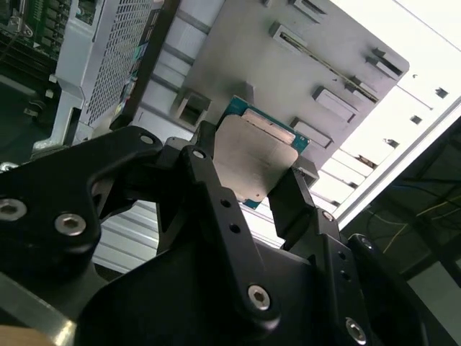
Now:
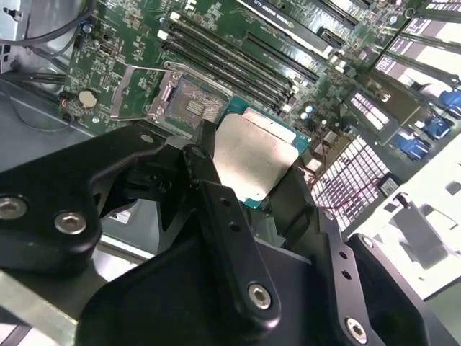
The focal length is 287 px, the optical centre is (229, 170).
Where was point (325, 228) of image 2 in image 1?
on the gripper
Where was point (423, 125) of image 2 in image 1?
out of view
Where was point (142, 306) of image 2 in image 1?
on the gripper
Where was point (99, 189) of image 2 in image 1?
on the gripper
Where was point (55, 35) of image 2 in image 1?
out of view
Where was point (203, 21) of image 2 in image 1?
out of view
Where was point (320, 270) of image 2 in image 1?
on the gripper
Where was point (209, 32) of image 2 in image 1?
out of view
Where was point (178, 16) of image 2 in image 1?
out of view
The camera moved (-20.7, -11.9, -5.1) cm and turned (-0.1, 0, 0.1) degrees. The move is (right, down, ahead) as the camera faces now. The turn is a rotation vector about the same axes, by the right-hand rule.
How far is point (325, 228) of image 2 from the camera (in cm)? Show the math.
Match in image 1: it moves with the camera, so can't triangulate
Estimated depth ≈ 10.9 cm
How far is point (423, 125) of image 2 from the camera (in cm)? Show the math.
Match in image 1: out of view, so can't triangulate
Estimated depth ≈ 21.9 cm
